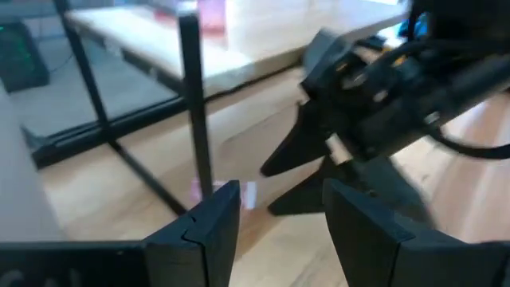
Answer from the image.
Measured against the claw, the shelf leg at (196, 104) lies left.
The fingertips would come level with the shelf leg at (196, 104) after a forward move of three centimetres.
The vertical component of the shelf leg at (196, 104)'s offset from the gripper axis, in the wrist image, is three centimetres up.
